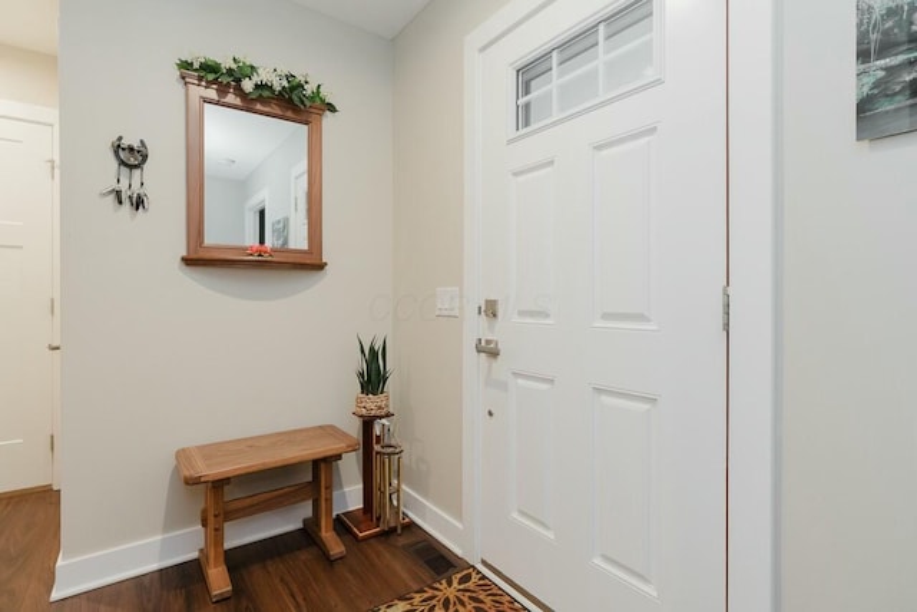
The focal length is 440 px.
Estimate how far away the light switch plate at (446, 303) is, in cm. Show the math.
Edges: (447, 286), (447, 317)
Real size ≈ 14.8 cm
Size in pixels = 317 − 286 = 31 px
Depth = focal length × real size ÷ size in pixels = 440 × 14.8 ÷ 31 = 210.1 cm
